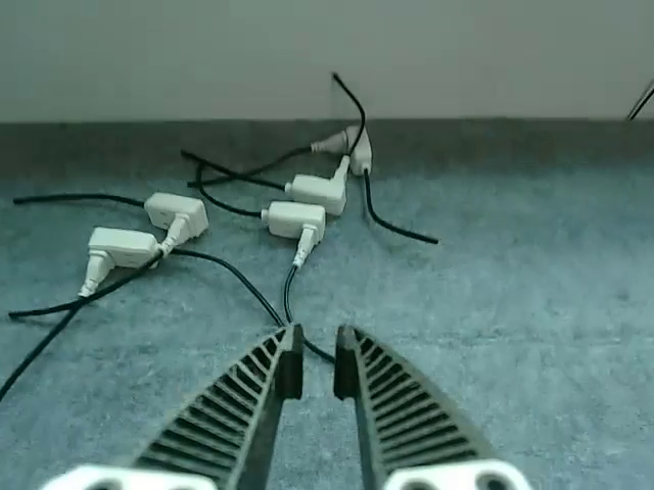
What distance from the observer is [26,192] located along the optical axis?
1.498 feet

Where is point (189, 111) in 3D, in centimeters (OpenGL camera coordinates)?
(-17.7, 15.9, -54.8)

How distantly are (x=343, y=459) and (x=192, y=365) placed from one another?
0.13 metres

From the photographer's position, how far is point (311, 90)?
53.7cm

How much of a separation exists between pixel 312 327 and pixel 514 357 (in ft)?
0.53

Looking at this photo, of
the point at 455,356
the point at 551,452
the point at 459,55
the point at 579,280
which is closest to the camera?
the point at 551,452

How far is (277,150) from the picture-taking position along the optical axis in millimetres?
520

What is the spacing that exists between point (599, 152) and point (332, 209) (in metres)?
0.32

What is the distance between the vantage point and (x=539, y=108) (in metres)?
0.59

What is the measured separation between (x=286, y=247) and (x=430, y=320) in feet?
0.47

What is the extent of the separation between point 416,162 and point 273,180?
0.514 feet

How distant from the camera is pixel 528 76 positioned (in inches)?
21.59

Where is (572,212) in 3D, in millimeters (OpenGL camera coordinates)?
(237, 33, -468)

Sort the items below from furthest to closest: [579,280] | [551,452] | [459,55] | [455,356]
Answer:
1. [459,55]
2. [579,280]
3. [455,356]
4. [551,452]

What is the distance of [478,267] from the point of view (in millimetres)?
419

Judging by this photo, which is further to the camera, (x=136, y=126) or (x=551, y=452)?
(x=136, y=126)

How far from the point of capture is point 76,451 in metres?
0.31

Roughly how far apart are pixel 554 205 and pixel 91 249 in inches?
17.21

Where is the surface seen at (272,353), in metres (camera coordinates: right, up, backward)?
(-0.018, -0.029, -0.122)

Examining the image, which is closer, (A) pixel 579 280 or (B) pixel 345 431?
(B) pixel 345 431

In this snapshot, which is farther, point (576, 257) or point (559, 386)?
point (576, 257)

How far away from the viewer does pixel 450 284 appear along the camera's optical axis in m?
0.41

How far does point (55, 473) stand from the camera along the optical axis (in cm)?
29.8
